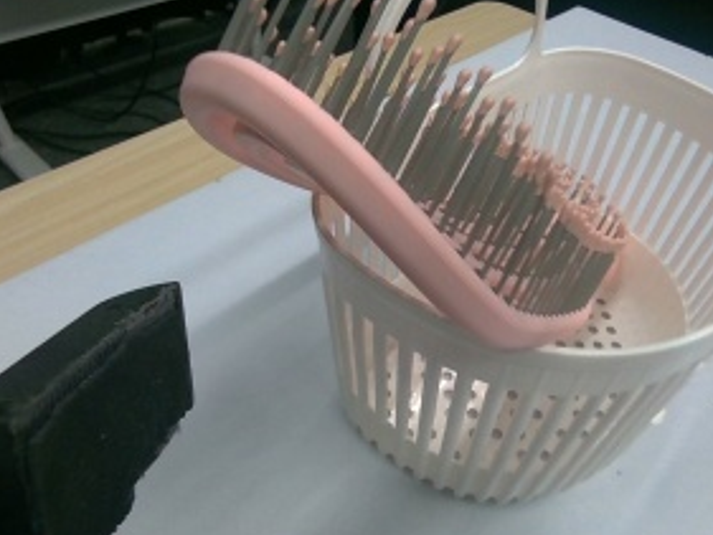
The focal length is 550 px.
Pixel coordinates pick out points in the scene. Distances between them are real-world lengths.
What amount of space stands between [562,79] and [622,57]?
0.96 inches

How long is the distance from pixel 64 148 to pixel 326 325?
1444 millimetres

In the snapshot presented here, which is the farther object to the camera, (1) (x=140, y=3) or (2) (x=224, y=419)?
(1) (x=140, y=3)

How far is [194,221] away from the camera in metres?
0.288

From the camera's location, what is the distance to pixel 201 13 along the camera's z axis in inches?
77.32

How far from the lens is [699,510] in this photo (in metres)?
0.186

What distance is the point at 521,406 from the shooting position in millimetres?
132

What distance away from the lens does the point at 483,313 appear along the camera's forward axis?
0.099 meters

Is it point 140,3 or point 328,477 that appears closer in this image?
point 328,477

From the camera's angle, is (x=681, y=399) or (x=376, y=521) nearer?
(x=376, y=521)

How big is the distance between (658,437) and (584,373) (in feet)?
0.395

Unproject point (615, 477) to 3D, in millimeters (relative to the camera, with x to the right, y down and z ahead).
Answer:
(96, 78, 195)

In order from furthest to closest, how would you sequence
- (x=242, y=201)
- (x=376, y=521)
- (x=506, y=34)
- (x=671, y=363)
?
(x=506, y=34), (x=242, y=201), (x=376, y=521), (x=671, y=363)

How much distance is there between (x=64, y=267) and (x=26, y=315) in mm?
28

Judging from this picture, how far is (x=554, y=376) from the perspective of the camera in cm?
11.9

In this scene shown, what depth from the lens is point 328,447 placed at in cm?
20.5

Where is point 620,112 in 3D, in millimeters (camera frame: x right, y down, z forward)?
(111, -65, 221)

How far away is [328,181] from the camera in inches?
3.59

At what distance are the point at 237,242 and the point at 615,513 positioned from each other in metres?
0.201

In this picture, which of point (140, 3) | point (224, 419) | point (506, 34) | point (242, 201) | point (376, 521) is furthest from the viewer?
point (140, 3)

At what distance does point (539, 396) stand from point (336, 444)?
0.327ft

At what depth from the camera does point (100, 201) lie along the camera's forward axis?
1.082ft

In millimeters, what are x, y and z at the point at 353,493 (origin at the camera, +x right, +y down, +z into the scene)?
(-1, 79, 194)
